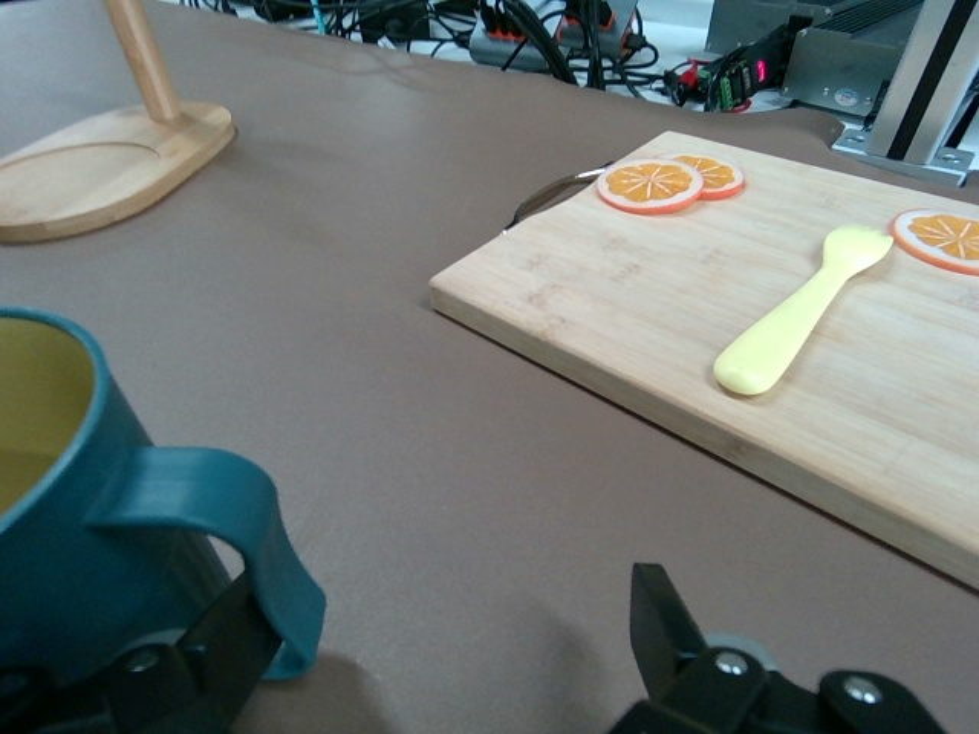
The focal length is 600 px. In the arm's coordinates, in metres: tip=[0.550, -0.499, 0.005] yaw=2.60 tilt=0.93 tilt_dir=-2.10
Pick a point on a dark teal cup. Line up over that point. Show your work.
Dark teal cup: pixel (110, 565)
Spot straight below the gripper: (460, 624)
Gap right in the picture ≈ -0.054 m
Gap up in the picture ≈ -0.027 m (measured in the arm's xy plane; from this camera angle, the point appears above the landing spot)
Picture right, in the arm's axes = (cos(yaw), sin(yaw)) = (cos(2.60), sin(2.60)) = (-0.857, 0.516)
Picture up, in the arm's axes = (-sin(yaw), cos(yaw)) = (-0.516, -0.857)
Move = gap right · picture right + gap up · picture up = -0.054 · (-0.857, 0.516) + (-0.027) · (-0.516, -0.857) = (0.060, -0.005) m
Goal = tip + move = (0.550, -0.499) + (0.060, -0.005) = (0.610, -0.504) m
Distance to move = √(0.060² + (-0.005)²) = 0.060 m
Lined up to begin with (within 0.02 m)? 0.060 ≥ 0.02, so no
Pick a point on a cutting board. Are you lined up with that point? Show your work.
Cutting board: pixel (623, 302)
Spot straight below the gripper: (460, 624)
Gap right in the picture ≈ 0.070 m
Gap up in the picture ≈ 0.136 m
Picture right, in the arm's axes = (cos(yaw), sin(yaw)) = (cos(2.60), sin(2.60)) = (-0.857, 0.516)
Picture up, in the arm's axes = (-sin(yaw), cos(yaw)) = (-0.516, -0.857)
Move = gap right · picture right + gap up · picture up = 0.070 · (-0.857, 0.516) + 0.136 · (-0.516, -0.857) = (-0.130, -0.080) m
Goal = tip + move = (0.550, -0.499) + (-0.130, -0.080) = (0.420, -0.579) m
Distance to move = √((-0.130)² + (-0.080)²) = 0.153 m
Lined up (within 0.02 m)? 0.153 ≥ 0.02, so no
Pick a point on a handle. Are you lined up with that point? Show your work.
Handle: pixel (762, 352)
Spot straight below the gripper: (460, 624)
Gap right in the picture ≈ 0.114 m
Gap up in the picture ≈ 0.092 m
Picture right, in the arm's axes = (cos(yaw), sin(yaw)) = (cos(2.60), sin(2.60)) = (-0.857, 0.516)
Picture up, in the arm's axes = (-sin(yaw), cos(yaw)) = (-0.516, -0.857)
Move = gap right · picture right + gap up · picture up = 0.114 · (-0.857, 0.516) + 0.092 · (-0.516, -0.857) = (-0.145, -0.020) m
Goal = tip + move = (0.550, -0.499) + (-0.145, -0.020) = (0.405, -0.519) m
Distance to move = √((-0.145)² + (-0.020)²) = 0.146 m
Lined up (within 0.02 m)? 0.146 ≥ 0.02, so no
